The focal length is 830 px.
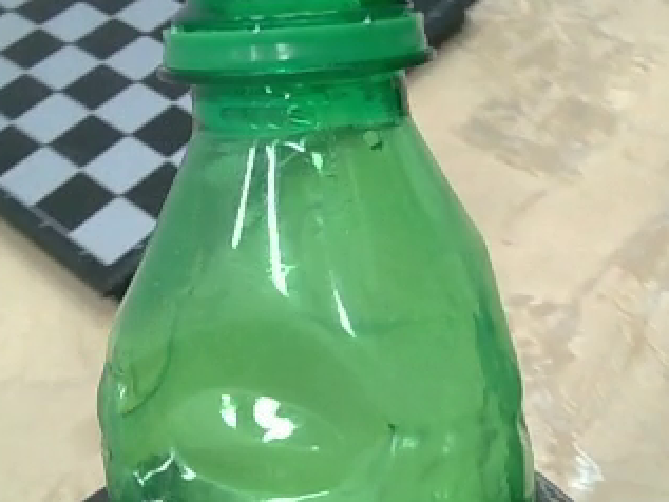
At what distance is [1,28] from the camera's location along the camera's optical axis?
594 millimetres

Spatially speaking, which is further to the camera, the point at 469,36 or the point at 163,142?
the point at 469,36

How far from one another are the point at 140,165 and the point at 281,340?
1.330 feet

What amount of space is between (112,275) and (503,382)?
13.70 inches

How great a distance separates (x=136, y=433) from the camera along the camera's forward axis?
99mm

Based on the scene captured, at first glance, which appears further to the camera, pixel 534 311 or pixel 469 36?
pixel 469 36

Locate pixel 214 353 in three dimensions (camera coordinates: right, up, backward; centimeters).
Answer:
(-1.4, -1.2, -9.4)

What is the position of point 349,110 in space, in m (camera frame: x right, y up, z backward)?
(0.002, 0.015, -0.094)

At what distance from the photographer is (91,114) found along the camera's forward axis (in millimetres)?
517

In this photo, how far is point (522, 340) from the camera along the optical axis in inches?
15.43

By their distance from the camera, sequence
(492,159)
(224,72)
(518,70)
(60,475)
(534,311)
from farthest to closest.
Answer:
(518,70), (492,159), (534,311), (60,475), (224,72)

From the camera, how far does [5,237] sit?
0.48 meters

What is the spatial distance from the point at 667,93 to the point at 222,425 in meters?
0.47

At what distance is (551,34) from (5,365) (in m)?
0.39

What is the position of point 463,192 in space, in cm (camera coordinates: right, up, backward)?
(7.2, 3.1, -46.5)

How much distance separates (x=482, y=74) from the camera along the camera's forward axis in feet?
1.75

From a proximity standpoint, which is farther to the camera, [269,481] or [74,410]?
[74,410]

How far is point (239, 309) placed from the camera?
93 millimetres

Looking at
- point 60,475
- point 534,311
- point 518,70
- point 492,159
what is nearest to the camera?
point 60,475

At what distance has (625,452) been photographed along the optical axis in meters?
0.34

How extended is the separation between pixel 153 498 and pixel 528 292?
337 millimetres

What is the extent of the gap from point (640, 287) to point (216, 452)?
35.4 centimetres

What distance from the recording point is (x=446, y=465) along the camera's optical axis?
9.5cm
